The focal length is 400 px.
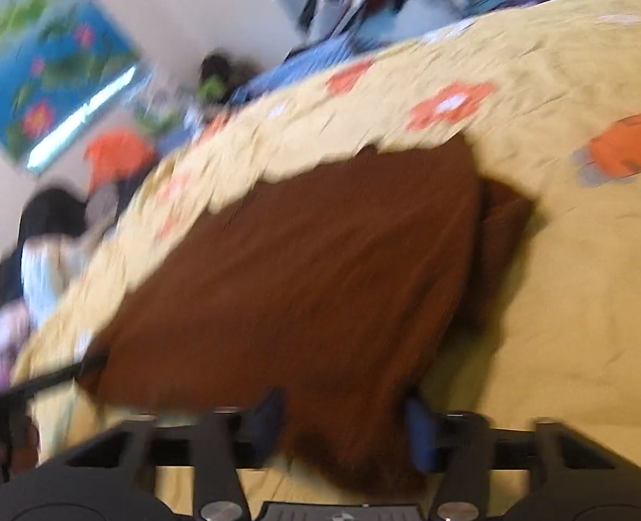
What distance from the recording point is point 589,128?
0.733 ft

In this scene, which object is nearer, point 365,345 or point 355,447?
point 355,447

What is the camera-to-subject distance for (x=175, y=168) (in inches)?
34.68

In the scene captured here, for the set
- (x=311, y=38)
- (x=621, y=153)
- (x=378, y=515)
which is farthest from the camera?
(x=311, y=38)

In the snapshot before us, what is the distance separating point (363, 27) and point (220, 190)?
165.4 cm

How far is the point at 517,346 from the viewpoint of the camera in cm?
15.8

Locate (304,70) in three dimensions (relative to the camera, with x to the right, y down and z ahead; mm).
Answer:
(-48, -527, 1030)

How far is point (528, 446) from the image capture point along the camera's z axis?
0.073 meters

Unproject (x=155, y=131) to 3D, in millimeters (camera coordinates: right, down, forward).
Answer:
(-1099, -877, 2443)

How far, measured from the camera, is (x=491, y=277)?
7.25 inches

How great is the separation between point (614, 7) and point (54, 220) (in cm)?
132.8

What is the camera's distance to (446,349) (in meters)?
0.176

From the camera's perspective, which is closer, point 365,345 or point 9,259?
point 365,345

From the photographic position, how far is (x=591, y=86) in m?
0.256

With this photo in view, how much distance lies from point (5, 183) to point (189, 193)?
2.010 metres

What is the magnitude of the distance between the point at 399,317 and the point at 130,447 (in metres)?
0.127

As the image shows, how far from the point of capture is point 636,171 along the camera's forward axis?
17.6 centimetres

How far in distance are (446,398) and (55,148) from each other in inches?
104.34

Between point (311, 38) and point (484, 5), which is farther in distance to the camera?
point (311, 38)

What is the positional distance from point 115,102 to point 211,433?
287.2 cm

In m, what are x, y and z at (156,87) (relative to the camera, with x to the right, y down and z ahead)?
(-1.117, -1.198, 2.423)

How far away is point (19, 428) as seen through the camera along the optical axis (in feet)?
0.814

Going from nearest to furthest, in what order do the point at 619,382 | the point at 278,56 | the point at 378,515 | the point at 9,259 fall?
the point at 378,515 → the point at 619,382 → the point at 9,259 → the point at 278,56
